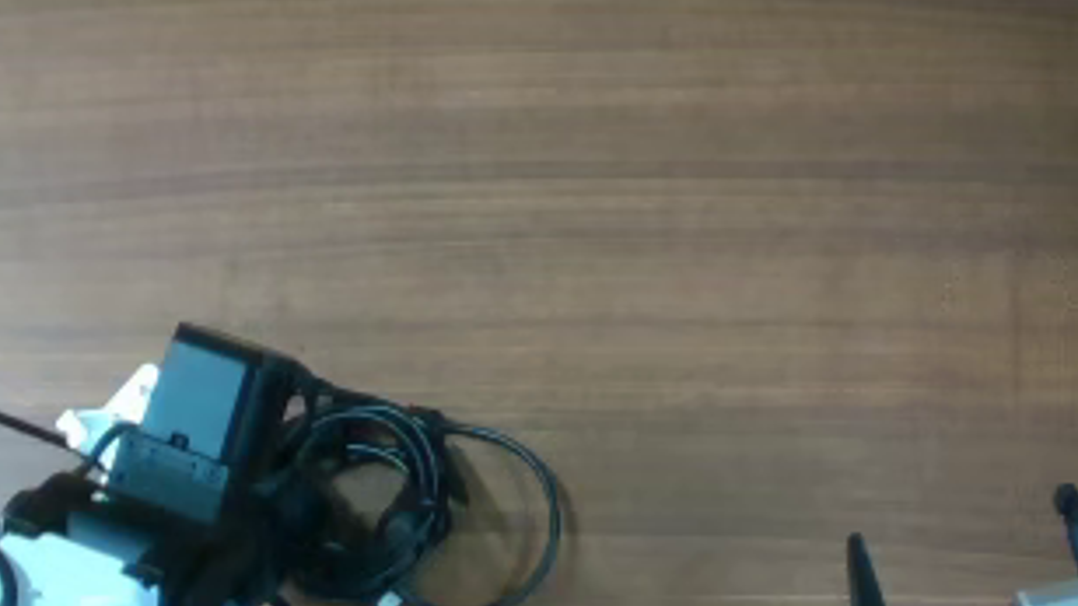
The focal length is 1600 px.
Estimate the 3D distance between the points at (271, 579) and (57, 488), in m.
0.183
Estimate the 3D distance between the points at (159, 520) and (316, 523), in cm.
16.8
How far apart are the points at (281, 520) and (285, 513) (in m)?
0.004
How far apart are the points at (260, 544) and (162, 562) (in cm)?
14.8
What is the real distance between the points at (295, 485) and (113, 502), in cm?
16.9
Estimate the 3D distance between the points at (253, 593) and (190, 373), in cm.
16.4
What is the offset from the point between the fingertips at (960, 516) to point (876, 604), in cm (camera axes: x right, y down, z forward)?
-4.6, 3.9, -2.8
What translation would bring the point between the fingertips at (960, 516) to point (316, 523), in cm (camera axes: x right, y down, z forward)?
-30.1, 0.4, 5.1
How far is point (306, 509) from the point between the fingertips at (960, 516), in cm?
31.1
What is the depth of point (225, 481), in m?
0.667
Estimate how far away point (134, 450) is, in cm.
67.3
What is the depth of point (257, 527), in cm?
74.9
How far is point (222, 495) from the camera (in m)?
0.668
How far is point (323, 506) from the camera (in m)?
0.787
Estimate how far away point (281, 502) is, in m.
0.791
